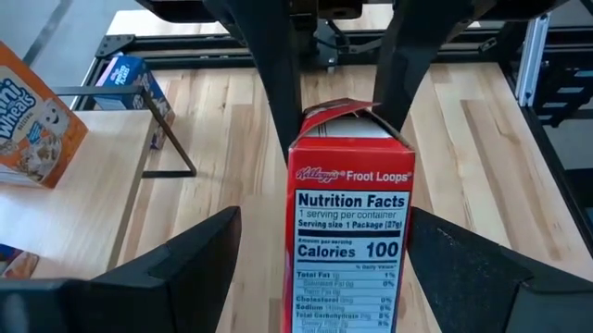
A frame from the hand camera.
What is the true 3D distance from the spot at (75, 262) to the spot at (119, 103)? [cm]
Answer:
about 21.5 cm
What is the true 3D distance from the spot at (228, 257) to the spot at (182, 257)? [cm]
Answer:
about 2.5 cm
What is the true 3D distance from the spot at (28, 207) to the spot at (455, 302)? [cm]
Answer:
about 34.2 cm
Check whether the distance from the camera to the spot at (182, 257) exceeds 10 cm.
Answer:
no
